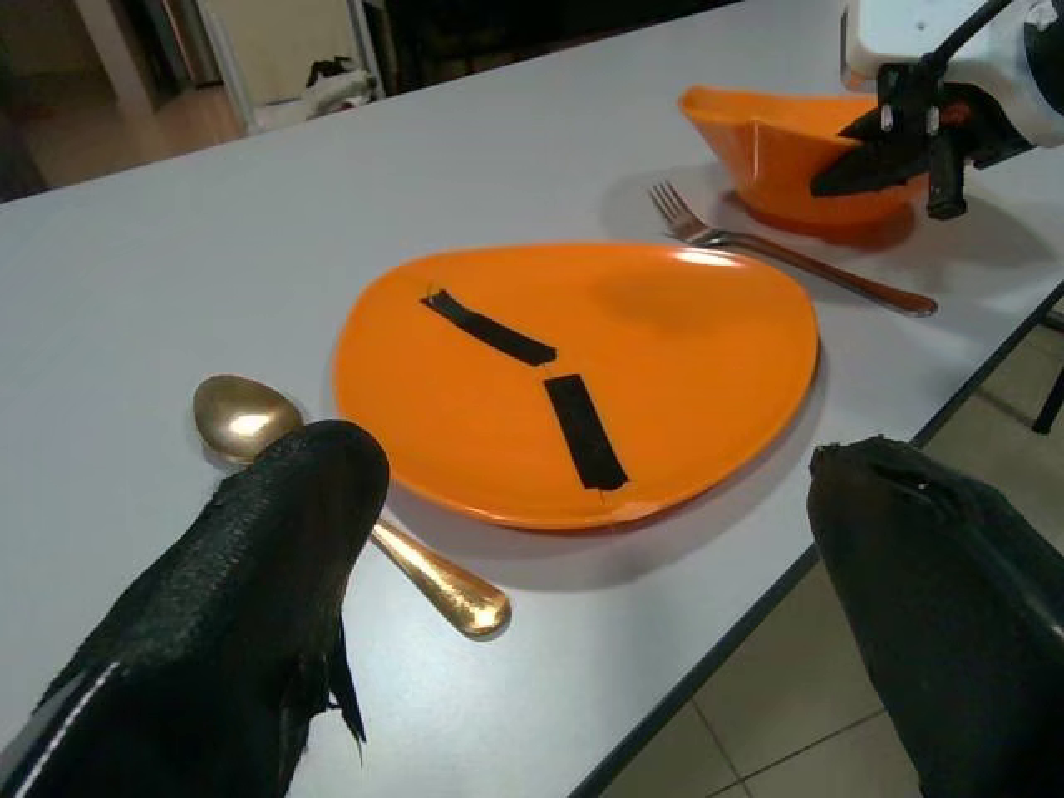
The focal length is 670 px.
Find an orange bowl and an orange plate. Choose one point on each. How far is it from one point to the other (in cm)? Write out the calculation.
Orange bowl: at (773, 140), depth ≈ 37.0 cm
Orange plate: at (689, 344), depth ≈ 32.6 cm
Gap across the image ≈ 13.2 cm
Depth gap = 37.0 - 32.6 = 4.4 cm
Total distance = sqrt(gap across the image^2 + depth gap^2) = sqrt(13.2^2 + 4.4^2) = 13.9 cm
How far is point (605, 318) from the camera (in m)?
0.351
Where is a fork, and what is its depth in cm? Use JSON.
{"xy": [689, 228], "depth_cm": 42.2}
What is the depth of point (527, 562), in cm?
23.9
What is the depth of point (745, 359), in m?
0.310
